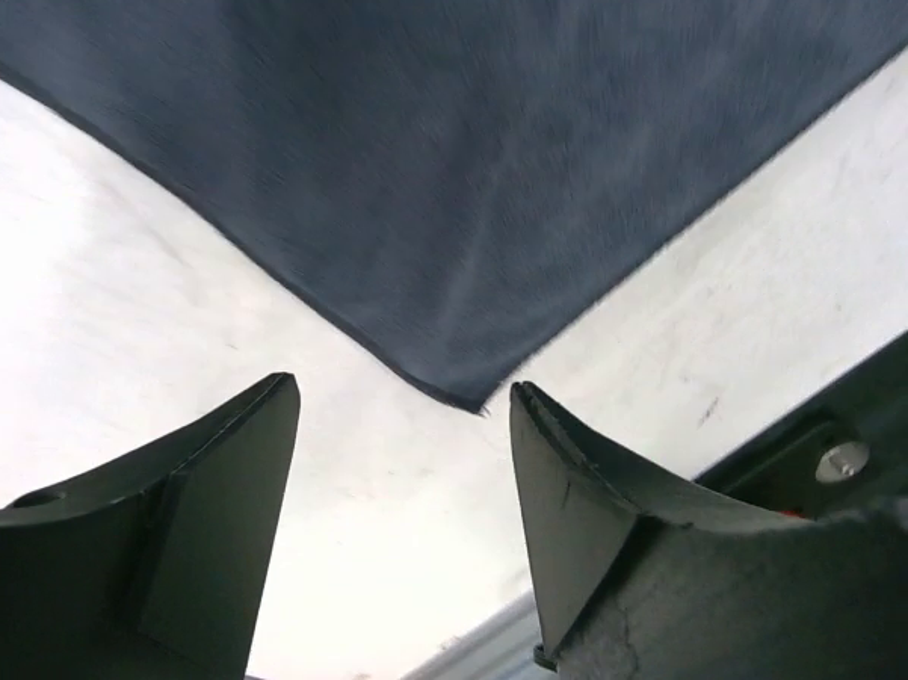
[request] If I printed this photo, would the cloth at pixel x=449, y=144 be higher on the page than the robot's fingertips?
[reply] yes
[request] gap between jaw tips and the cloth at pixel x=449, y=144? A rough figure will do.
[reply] roughly 4 in
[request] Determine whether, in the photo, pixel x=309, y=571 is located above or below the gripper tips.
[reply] below
